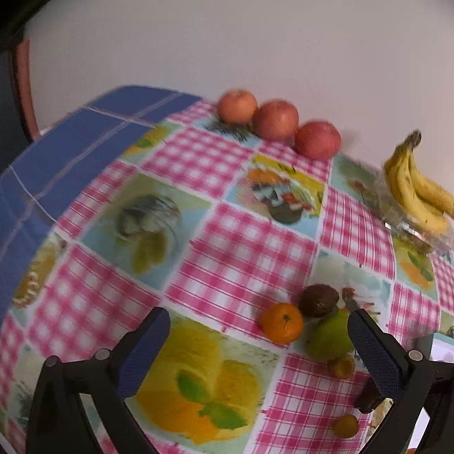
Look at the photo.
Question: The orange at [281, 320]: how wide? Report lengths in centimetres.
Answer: Approximately 3.5 cm.

